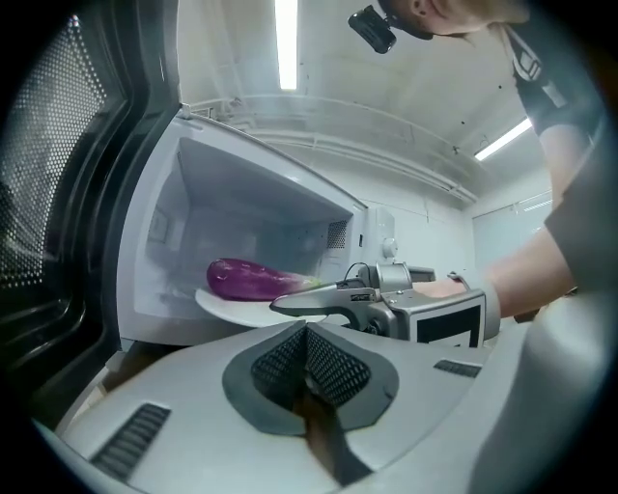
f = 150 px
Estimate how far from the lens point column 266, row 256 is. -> 0.42 meters
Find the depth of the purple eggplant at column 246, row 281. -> 0.14 meters
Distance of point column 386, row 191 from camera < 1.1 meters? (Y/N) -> N
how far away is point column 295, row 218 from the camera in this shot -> 0.36 meters
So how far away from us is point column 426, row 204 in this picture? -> 2.46 meters
